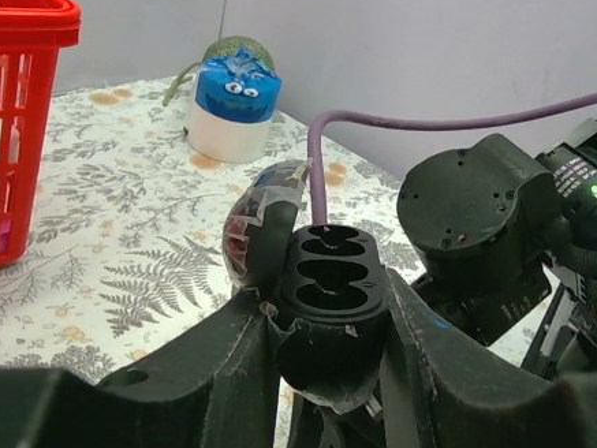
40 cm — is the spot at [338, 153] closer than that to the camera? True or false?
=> false
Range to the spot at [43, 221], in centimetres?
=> 56.0 cm
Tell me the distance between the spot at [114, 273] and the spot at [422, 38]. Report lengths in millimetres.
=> 557 mm
